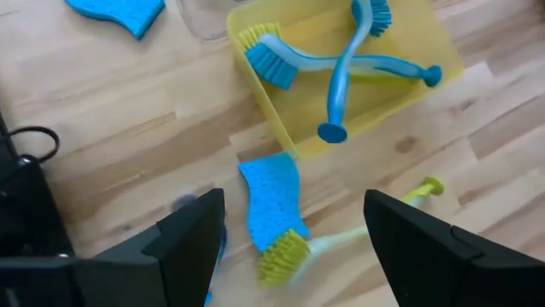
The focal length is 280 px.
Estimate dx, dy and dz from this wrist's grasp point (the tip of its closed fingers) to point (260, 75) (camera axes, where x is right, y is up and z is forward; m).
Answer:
(-0.027, 0.111, 0.205)

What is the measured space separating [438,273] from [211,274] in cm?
6.6

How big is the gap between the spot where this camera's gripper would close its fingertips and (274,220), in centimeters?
22.4

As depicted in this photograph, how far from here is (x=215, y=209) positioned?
0.296 feet

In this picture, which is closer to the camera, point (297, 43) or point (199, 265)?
point (199, 265)

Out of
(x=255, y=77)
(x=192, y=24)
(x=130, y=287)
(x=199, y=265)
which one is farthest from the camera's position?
(x=192, y=24)

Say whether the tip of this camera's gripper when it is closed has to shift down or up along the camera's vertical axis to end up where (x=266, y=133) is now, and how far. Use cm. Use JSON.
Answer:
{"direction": "up", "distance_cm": 4.8}

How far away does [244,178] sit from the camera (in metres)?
0.341

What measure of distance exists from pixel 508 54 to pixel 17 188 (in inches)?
27.63

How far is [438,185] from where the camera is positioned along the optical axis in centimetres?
36.4

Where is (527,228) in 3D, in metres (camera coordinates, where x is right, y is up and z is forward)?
(0.382, -0.110, 0.413)

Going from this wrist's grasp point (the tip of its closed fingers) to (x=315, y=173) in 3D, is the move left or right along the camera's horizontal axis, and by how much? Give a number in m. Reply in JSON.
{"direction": "right", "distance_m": 0.043}

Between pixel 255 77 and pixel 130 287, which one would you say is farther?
pixel 255 77

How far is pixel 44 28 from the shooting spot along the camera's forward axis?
12.93 inches

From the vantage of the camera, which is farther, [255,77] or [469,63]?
[469,63]

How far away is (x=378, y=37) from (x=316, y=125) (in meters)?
0.161

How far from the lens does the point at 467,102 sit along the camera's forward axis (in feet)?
1.385

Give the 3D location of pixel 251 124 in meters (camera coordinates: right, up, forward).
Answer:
(-0.030, 0.040, 0.358)

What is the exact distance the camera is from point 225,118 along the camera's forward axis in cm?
35.3

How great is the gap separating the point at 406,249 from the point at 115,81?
36.5cm

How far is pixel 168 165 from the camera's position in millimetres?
333

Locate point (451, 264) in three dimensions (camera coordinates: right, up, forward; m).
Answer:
(0.041, -0.025, 0.063)

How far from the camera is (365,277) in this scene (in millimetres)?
358

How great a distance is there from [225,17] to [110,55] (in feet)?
0.503

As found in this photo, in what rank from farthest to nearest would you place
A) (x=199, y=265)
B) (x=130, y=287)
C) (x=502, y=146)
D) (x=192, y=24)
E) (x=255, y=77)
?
(x=502, y=146) → (x=192, y=24) → (x=255, y=77) → (x=199, y=265) → (x=130, y=287)

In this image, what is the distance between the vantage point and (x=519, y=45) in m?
0.456

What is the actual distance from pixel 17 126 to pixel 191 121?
0.626 ft
